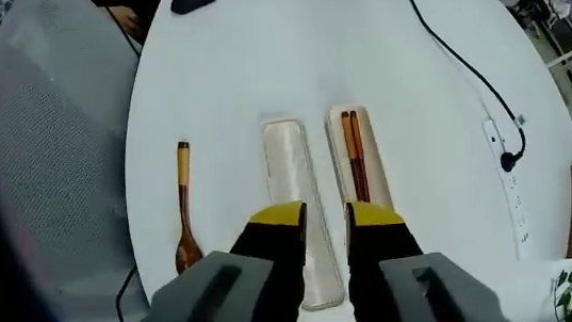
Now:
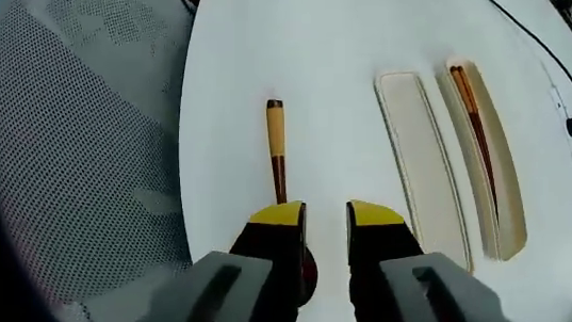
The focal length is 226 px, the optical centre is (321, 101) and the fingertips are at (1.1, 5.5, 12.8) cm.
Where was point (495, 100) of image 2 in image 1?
[395, 142]
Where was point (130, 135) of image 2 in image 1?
[92, 144]
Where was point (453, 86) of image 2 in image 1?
[339, 132]
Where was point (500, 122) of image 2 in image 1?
[383, 167]
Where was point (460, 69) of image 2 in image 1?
[352, 115]
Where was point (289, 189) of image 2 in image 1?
[190, 210]
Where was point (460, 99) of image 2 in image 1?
[344, 145]
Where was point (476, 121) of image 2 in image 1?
[359, 166]
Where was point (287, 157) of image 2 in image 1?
[189, 186]
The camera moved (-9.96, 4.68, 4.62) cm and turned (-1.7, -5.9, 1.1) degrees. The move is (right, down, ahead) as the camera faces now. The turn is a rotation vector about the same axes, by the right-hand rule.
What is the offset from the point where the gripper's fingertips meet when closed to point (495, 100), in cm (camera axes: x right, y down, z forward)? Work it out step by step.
In image 1: (395, 142)
Lens distortion: too large to triangulate
Depth by eye ≈ 23.5 cm
Right of the camera ≈ 23.1 cm
Down from the camera ≈ -0.1 cm
Offset = (right, down, depth) - fingertips = (23.1, -0.1, 23.5) - (1.1, 5.5, 12.8) = (22.0, -5.6, 10.7) cm
If I closed now, would that point be between the fingertips? no
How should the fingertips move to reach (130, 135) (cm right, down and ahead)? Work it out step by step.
In image 1: (92, 144)
Lens distortion: too large to triangulate
Depth by eye ≈ 15.8 cm
Right of the camera ≈ -18.5 cm
Down from the camera ≈ 3.3 cm
Offset = (right, down, depth) - fingertips = (-18.5, 3.3, 15.8) - (1.1, 5.5, 12.8) = (-19.6, -2.2, 3.0) cm
If I closed now, would that point be between the fingertips? no
